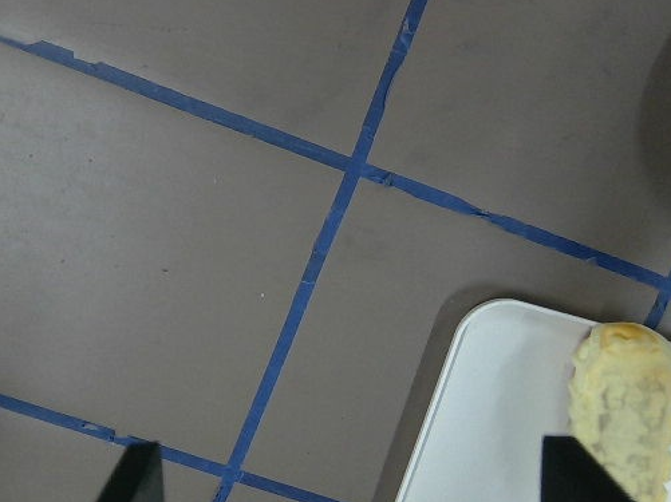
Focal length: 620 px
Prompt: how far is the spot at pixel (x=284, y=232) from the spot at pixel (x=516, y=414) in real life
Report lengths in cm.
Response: 21.2cm

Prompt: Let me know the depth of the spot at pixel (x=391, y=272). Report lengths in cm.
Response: 42.6cm

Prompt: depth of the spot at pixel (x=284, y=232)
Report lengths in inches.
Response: 16.2in

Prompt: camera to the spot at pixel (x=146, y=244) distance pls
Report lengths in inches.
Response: 15.9in

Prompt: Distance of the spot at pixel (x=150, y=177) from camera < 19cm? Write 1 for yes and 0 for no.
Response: 0

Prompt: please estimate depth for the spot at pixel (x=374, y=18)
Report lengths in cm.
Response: 38.4cm

